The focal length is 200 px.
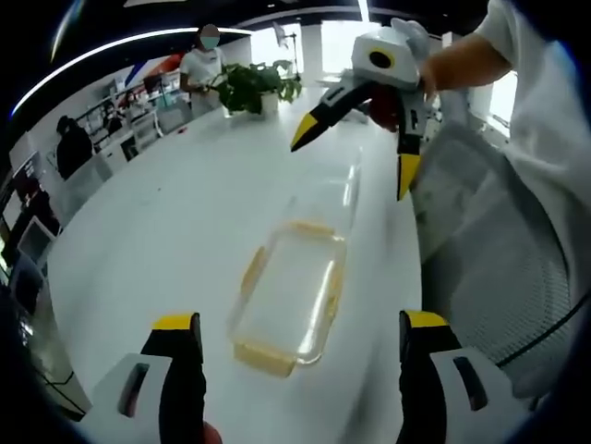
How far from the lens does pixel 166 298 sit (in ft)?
0.703

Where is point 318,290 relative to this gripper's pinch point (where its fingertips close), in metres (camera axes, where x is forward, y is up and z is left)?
(0.098, -0.030, -0.023)

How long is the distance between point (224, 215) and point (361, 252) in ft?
0.770

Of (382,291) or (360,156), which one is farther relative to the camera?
(360,156)

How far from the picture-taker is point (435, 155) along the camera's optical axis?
317mm

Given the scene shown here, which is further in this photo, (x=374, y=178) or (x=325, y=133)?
(x=325, y=133)

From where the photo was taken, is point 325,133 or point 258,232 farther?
point 325,133

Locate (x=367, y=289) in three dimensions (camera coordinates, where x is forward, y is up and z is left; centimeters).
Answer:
(21.8, -8.1, -8.0)

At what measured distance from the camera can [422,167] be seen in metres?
0.358

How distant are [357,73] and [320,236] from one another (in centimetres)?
22.6

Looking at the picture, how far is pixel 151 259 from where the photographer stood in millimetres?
263

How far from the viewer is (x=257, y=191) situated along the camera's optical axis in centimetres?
37.0

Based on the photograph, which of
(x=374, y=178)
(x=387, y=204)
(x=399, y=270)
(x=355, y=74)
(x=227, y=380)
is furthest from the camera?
(x=374, y=178)

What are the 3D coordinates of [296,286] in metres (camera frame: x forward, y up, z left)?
(0.229, -0.077, 0.005)

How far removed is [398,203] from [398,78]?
0.750 feet

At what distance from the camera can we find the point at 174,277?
24.0 centimetres

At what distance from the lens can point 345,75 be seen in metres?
0.191

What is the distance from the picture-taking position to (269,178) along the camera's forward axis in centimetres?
40.3

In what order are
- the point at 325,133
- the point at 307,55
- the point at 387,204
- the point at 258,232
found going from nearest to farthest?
the point at 258,232, the point at 387,204, the point at 325,133, the point at 307,55

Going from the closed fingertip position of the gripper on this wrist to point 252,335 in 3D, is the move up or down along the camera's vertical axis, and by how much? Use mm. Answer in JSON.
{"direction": "down", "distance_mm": 73}

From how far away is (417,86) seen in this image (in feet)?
0.510

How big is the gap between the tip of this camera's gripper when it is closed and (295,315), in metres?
0.094

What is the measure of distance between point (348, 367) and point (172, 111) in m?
3.304

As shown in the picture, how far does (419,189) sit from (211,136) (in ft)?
2.452

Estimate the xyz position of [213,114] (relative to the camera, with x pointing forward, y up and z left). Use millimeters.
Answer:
(1060, 714, 574)

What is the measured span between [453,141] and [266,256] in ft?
1.300

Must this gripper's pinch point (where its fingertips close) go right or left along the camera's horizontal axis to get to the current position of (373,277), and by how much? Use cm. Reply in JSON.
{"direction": "right", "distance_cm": 9.4}
